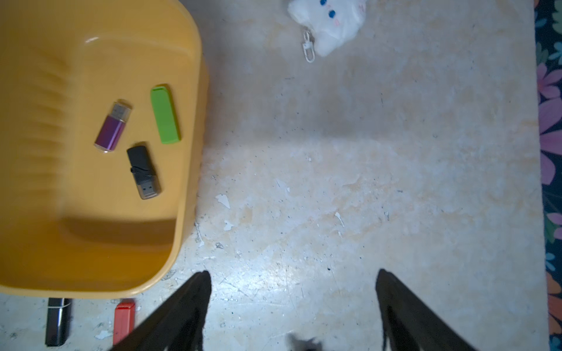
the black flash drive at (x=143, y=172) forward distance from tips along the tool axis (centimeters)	12.7
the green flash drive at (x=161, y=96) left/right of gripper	left
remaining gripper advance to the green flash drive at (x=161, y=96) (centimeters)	16.6
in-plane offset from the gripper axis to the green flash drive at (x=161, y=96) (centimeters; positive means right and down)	(-13.9, -6.1)
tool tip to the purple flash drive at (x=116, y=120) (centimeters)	24.3
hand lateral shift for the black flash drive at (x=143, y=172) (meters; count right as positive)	-0.155
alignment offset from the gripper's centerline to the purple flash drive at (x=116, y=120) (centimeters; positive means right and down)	(-18.6, -4.0)
